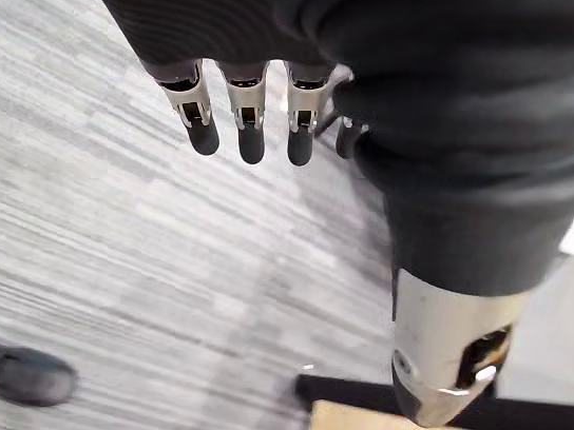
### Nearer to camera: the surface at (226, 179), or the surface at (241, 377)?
the surface at (241, 377)

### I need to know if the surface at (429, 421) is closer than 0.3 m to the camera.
yes

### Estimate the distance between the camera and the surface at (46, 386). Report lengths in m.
around 0.473 m

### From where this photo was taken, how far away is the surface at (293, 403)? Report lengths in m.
around 0.637 m

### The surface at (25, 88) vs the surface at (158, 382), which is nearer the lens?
the surface at (158, 382)

